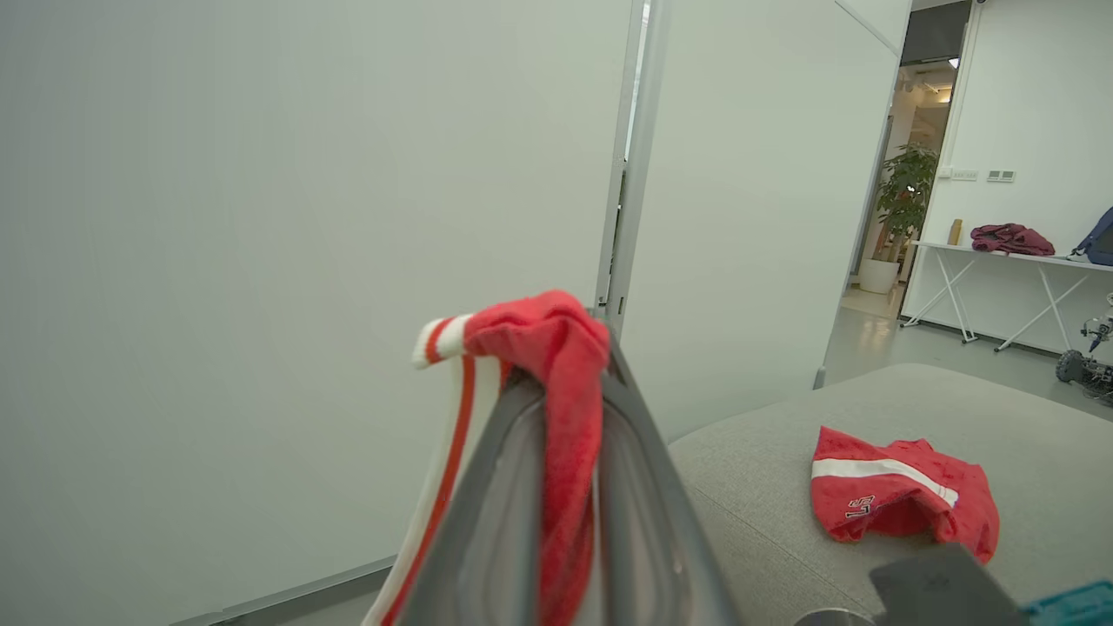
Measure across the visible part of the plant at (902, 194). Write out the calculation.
Actual span ≈ 113.9 cm
Opposite edges: (887, 260), (915, 143)
Span in the image = √((915 - 887)² + (260 - 143)²) = 120 px
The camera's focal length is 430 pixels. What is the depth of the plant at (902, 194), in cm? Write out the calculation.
Distance from the camera = focal length × actual span / span in the image = 430 × 113.9 / 120 = 408.1 cm
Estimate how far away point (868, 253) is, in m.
4.433
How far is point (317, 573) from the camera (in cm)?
61.7
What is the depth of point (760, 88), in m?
0.895
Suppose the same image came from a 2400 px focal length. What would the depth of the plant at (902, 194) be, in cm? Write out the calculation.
Distance from the camera = focal length × actual span / span in the image = 2400 × 113.9 / 120 = 2278.0 cm
